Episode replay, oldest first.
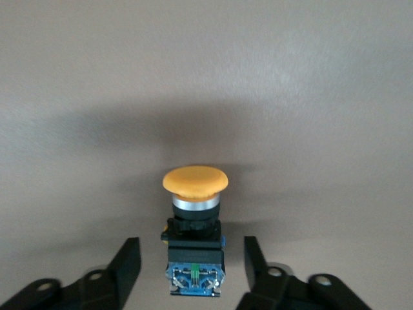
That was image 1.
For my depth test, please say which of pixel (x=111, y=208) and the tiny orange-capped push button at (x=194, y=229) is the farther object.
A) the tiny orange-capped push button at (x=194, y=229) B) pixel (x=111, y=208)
B
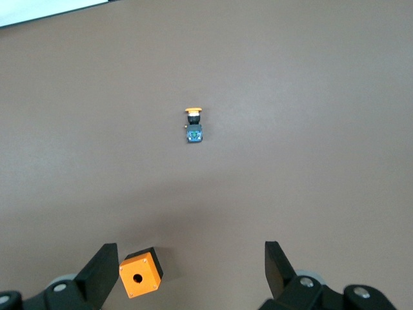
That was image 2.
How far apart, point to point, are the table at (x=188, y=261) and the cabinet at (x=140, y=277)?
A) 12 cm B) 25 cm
A
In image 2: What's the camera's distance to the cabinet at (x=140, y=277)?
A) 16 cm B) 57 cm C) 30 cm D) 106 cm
B
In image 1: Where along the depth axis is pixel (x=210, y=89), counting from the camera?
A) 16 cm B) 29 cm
A
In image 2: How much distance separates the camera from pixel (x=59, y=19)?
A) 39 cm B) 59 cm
B
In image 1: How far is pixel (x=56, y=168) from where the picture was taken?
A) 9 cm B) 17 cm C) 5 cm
B
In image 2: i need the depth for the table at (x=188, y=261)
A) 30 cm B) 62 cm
B
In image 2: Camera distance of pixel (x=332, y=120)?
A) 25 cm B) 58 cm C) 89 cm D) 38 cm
B
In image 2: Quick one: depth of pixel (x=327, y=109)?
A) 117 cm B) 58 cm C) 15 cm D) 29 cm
B
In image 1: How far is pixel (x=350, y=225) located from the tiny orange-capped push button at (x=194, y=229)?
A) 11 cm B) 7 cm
A
